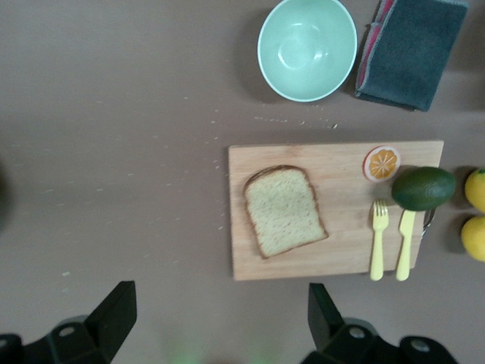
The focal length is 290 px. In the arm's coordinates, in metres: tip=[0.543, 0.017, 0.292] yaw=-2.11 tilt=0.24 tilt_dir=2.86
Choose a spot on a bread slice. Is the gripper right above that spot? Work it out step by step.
Bread slice: at (282, 205)
Spot straight below the gripper: (222, 156)
Error right in the picture ≈ 0.087 m
Error up in the picture ≈ -0.070 m
Picture right, in the arm's axes = (cos(yaw), sin(yaw)) = (cos(-2.11), sin(-2.11)) = (-0.513, -0.858)
Picture up, in the arm's axes = (-sin(yaw), cos(yaw)) = (0.858, -0.513)
Move = error right · picture right + error up · picture up = 0.087 · (-0.513, -0.858) + (-0.070) · (0.858, -0.513) = (-0.105, -0.039) m
Goal = tip + move = (0.543, 0.017) + (-0.105, -0.039) = (0.438, -0.022) m
Length of the move = √((-0.105)² + (-0.039)²) = 0.112 m
Lined up (within 0.02 m)? 0.112 ≥ 0.02, so no
